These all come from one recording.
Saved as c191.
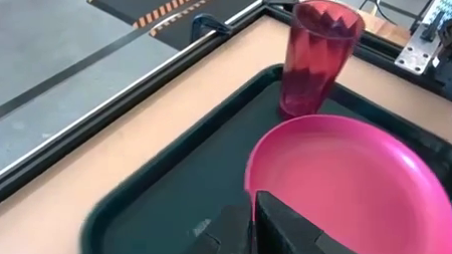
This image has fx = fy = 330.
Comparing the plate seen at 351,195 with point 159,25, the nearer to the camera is the plate seen at 351,195.
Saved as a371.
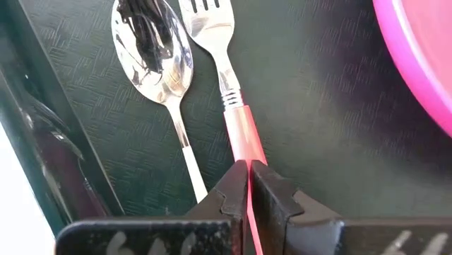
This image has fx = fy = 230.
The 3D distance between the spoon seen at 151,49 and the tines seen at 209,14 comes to thirty-five millimetres.
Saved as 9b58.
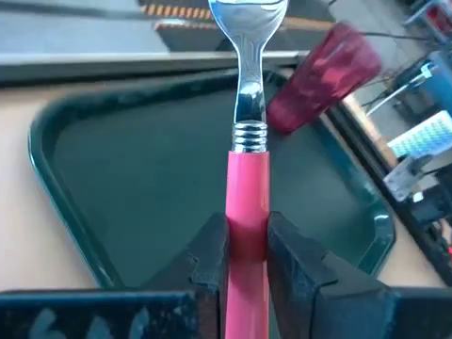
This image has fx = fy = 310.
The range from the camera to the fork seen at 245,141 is ninety-six millimetres.
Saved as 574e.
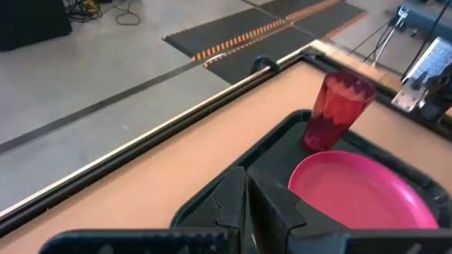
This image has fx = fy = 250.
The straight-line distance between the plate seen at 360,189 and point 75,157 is one thousand four hundred ninety-five millimetres.
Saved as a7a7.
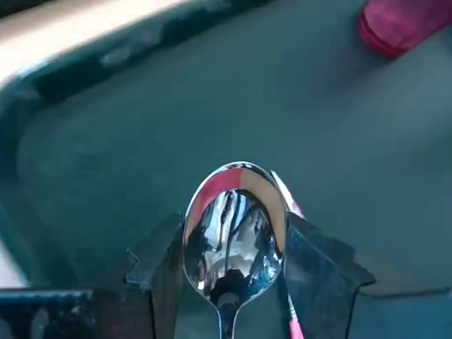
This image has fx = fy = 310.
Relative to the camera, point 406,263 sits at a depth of two hundred thirty-four millimetres.
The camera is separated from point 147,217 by one hundred ninety-three millimetres.
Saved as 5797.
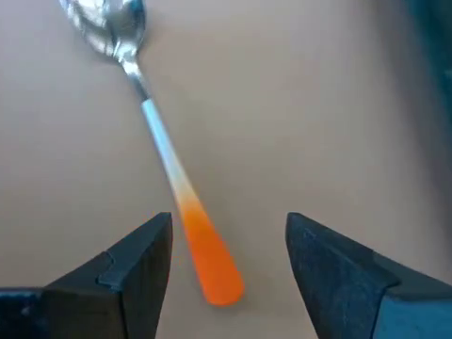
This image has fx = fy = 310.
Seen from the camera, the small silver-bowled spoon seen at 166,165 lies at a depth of one hundred thirty-seven millimetres.
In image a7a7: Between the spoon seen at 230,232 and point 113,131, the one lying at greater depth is point 113,131.
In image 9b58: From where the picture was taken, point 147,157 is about three hundred twenty-three millimetres away.
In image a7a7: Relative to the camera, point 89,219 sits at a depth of one hundred eighty-four millimetres.
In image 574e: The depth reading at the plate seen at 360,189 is four hundred seventy-four millimetres.
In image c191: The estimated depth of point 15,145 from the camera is one thousand four hundred fifty-seven millimetres.
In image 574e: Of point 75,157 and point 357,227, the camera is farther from point 75,157.
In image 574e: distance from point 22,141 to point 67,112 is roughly three hundred nine millimetres
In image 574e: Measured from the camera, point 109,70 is two thousand thirteen millimetres away.
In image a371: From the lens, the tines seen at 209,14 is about one hundred twenty-two millimetres away.
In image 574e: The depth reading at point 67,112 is one thousand six hundred seventy-three millimetres.
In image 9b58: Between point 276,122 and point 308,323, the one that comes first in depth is point 308,323.
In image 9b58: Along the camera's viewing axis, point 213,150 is three hundred eighty-one millimetres out.
